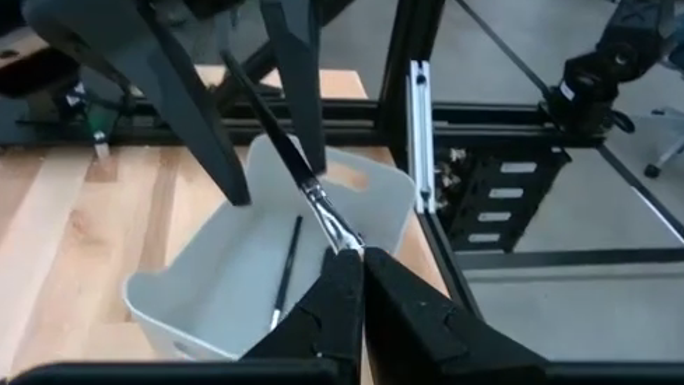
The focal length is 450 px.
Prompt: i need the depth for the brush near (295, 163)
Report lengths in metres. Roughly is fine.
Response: Around 0.14m.

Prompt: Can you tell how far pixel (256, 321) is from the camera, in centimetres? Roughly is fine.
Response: Close to 33cm.

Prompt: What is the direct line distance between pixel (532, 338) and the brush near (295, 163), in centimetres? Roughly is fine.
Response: approx 143cm

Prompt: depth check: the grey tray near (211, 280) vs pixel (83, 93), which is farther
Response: Pixel (83, 93) is the farther one.

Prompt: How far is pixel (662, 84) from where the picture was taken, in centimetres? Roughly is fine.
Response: I'd estimate 300cm.

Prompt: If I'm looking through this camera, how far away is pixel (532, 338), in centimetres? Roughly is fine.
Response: Its depth is about 137cm.

